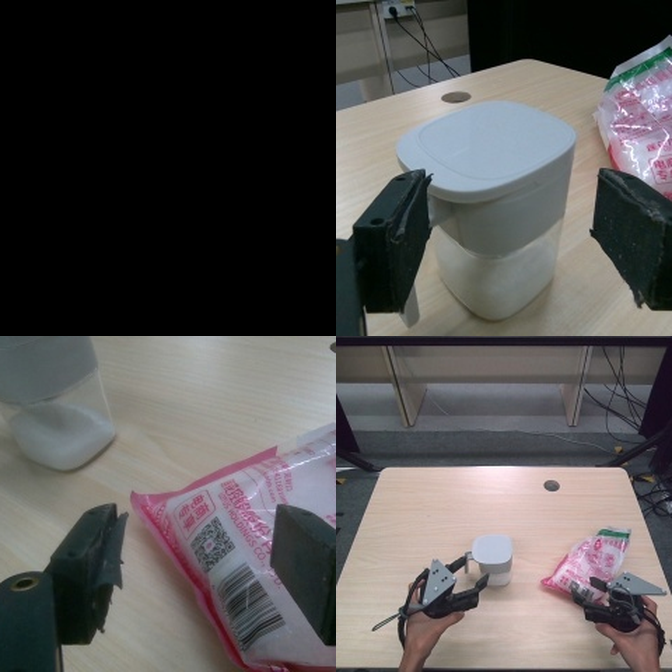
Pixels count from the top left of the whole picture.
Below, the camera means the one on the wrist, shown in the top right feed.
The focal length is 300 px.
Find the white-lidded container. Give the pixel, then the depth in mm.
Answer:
(492, 203), 136 mm

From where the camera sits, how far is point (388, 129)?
16.06 inches

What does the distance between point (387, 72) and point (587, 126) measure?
1493 mm

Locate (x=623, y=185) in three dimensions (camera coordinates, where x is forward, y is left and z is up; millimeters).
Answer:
(90, -35, -5)

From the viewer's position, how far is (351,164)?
1.104 feet

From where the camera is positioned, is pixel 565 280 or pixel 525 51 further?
pixel 525 51

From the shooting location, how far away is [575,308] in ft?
0.667

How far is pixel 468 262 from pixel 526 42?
1433mm

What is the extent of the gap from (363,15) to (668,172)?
5.255 feet

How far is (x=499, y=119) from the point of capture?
6.93 inches

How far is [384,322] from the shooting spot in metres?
0.191

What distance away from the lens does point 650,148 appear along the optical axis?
280 millimetres

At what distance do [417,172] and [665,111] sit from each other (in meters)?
0.307

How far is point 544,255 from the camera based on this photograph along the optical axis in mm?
185

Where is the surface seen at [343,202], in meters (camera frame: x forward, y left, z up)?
(0.283, 0.154, -0.033)

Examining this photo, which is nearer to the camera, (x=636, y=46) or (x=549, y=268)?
(x=549, y=268)

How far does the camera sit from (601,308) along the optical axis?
204 mm

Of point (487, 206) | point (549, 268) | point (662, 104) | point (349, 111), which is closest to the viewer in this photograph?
point (487, 206)
